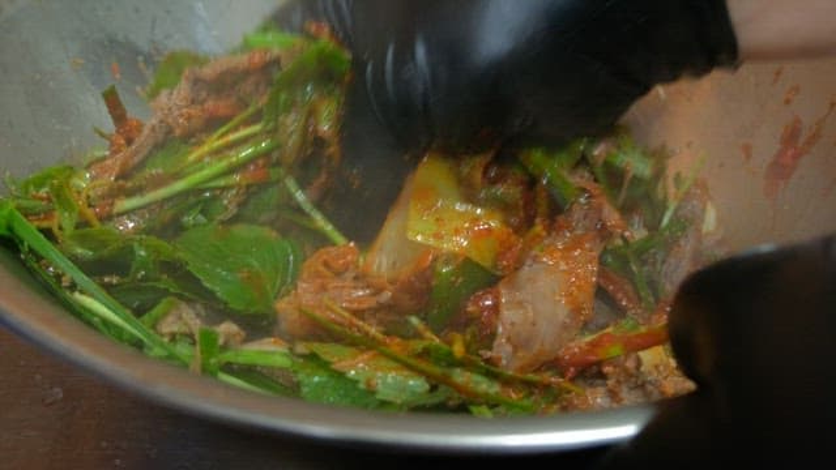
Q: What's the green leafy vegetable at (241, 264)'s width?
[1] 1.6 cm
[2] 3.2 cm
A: 2
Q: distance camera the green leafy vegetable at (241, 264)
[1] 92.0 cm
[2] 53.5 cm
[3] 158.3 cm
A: 2
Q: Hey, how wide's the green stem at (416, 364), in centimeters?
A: 0.4 cm
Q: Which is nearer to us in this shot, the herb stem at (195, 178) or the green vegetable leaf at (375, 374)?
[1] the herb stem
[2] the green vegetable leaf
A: 2
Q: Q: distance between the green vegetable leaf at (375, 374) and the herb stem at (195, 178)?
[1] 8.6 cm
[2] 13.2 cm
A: 2
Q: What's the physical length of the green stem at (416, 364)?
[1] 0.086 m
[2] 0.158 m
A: 1
